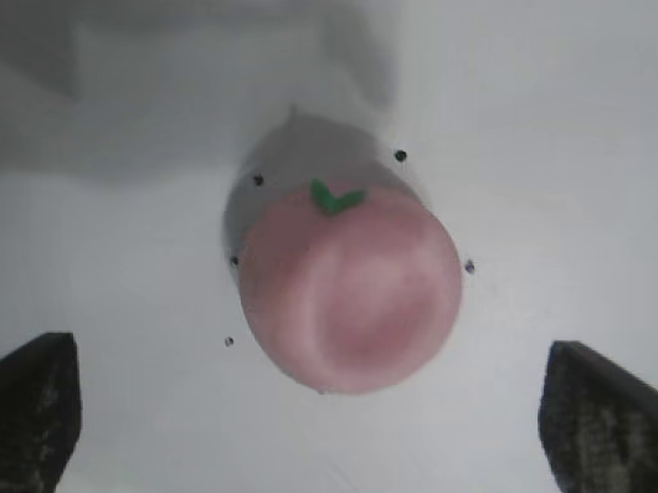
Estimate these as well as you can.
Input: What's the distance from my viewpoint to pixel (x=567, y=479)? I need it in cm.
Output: 11.5 centimetres.
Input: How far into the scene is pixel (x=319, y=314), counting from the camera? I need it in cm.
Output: 17.4 centimetres.
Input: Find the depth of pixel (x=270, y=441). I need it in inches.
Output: 8.9 inches.
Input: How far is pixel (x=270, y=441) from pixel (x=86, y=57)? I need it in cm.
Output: 14.2 centimetres.
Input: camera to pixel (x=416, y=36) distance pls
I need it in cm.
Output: 20.0 centimetres.
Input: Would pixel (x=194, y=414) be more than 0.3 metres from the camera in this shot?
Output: No.
